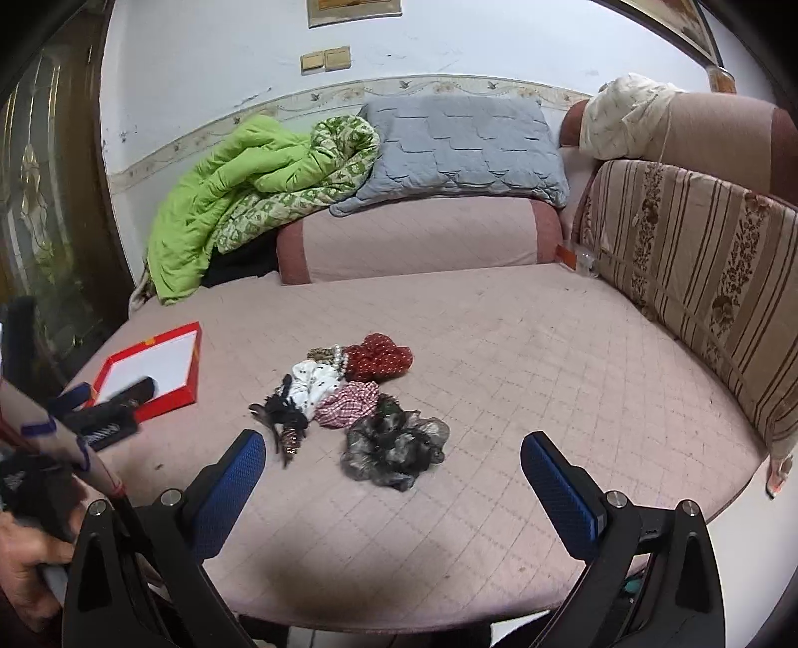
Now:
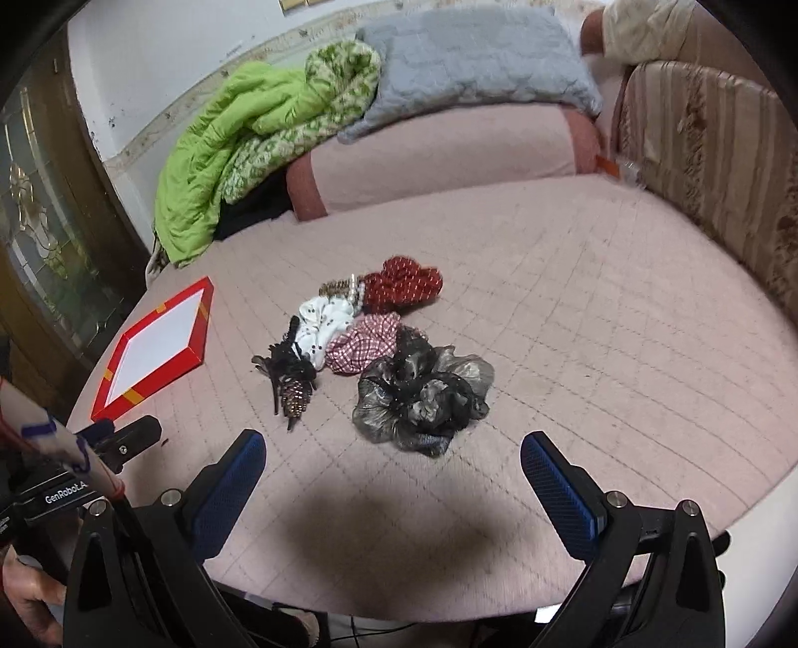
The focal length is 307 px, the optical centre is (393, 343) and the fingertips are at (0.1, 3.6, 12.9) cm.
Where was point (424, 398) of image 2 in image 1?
[397, 445]
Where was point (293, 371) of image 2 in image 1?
[288, 420]
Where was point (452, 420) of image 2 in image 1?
[417, 463]
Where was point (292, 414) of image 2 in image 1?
[287, 454]
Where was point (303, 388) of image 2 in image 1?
[296, 434]
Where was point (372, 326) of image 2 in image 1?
[356, 391]
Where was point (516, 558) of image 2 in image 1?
[469, 567]
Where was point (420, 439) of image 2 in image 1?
[394, 475]
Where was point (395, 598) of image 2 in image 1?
[372, 599]
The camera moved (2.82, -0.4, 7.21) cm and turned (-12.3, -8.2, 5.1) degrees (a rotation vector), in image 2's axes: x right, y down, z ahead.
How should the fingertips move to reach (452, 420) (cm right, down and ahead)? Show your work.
Same point in image 1: (417, 463)
Lens distortion: too large to triangulate
Depth ≈ 19.5 cm
Right of the camera ≈ 3.9 cm
Down from the camera ≈ 5.0 cm
Offset = (right, down, depth) − fingertips = (3.9, 5.0, 19.5) − (0.1, 3.6, 12.9) = (3.8, 1.4, 6.6) cm
Is that point where the fingertips would close? no
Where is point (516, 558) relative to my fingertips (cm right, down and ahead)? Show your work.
Same point in image 1: (469, 567)
Lens distortion: significant, but it mostly cancels in the depth
Without the rotation = (469, 567) rotated by (12.3, 8.2, -5.1) degrees = (521, 478)
Shift in y = 478 − 558 = -80 px
Pixels from centre = 478 − 343 = 135 px
Depth = (focal length × move down − pixels from centre × move ahead) / shift = (307 × (-0.4) − 135 × 7.21) / (-80) = (-122.8 − 973.35) / (-80) = -1096.15 / (-80) = 13.7 cm
Right of the camera ≈ 7.2 cm
Down from the camera ≈ 12.7 cm
Offset = (right, down, depth) − fingertips = (7.2, 12.7, 13.7) − (0.1, 3.6, 12.9) = (7.1, 9.1, 0.8) cm
Is that point where the fingertips would close? no
